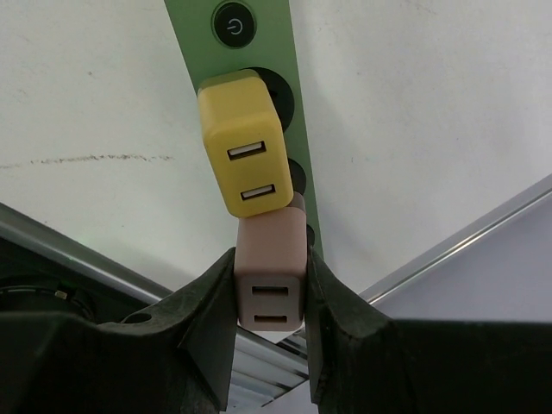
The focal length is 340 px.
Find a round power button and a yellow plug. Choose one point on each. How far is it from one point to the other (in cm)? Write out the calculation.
Round power button: pixel (233, 21), depth ≈ 12.8 cm
Yellow plug: pixel (244, 144), depth ≈ 11.0 cm
Gap across the image ≈ 5.1 cm
Depth gap = 12.8 - 11.0 = 1.8 cm
Distance = √(gap across the image² + depth gap²) = √(5.1² + 1.8²) = 5.4 cm
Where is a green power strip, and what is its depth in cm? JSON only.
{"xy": [267, 45], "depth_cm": 13.7}
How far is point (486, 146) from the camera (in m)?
0.243
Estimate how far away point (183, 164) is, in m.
0.196
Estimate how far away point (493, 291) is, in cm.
32.4
